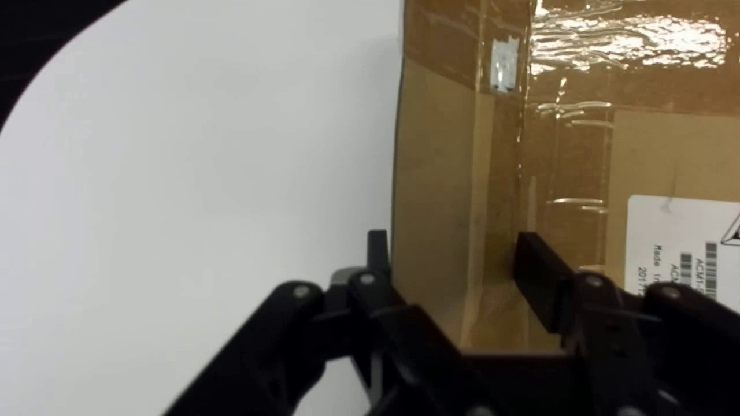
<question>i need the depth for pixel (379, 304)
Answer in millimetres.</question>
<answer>Approximately 108 millimetres.</answer>
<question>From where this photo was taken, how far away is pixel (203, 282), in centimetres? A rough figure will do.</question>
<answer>Approximately 25 centimetres.</answer>
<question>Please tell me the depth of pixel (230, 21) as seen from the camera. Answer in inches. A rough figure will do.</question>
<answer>Approximately 10 inches.</answer>
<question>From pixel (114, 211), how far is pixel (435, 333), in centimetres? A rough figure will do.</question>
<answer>Approximately 24 centimetres.</answer>
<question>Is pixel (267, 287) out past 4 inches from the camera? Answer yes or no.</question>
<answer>Yes.</answer>
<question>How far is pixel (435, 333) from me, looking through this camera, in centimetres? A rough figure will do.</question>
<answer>Approximately 9 centimetres.</answer>
